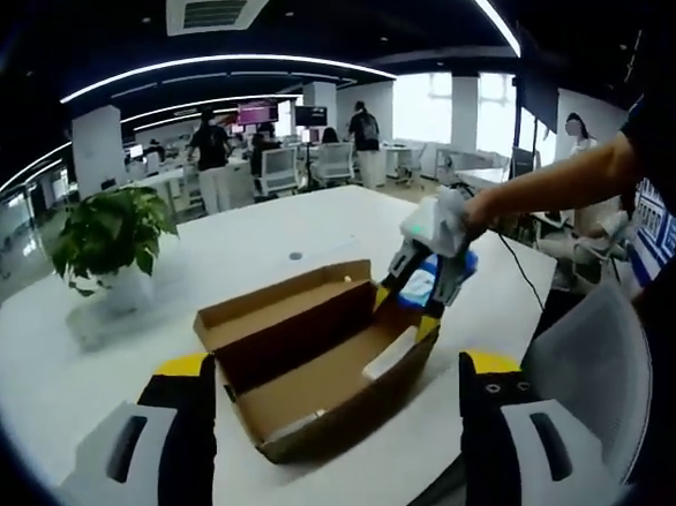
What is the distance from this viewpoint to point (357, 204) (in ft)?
3.604

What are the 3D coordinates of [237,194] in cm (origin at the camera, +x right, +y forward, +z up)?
(-129.2, 288.6, 74.9)

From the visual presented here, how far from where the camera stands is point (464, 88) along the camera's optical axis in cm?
379.0

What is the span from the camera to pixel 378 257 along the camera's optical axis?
0.678m

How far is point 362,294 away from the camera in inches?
16.80

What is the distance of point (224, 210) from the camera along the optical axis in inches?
107.11

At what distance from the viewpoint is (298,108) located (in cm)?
344.6

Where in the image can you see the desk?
[65,379]

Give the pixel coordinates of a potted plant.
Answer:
(111, 243)

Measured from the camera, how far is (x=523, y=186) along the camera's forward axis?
10.22 inches

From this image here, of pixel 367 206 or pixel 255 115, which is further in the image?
pixel 255 115

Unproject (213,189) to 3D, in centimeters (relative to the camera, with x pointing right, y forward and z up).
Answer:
(-144.8, 253.2, 73.6)

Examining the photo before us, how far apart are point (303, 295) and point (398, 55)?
5.377 metres

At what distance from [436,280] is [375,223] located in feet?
2.014

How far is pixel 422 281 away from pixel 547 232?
2.022 meters

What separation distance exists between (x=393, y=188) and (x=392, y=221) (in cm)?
388.4

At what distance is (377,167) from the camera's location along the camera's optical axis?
4.127m

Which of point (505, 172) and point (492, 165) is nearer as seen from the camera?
point (505, 172)

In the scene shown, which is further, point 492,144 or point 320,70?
point 320,70
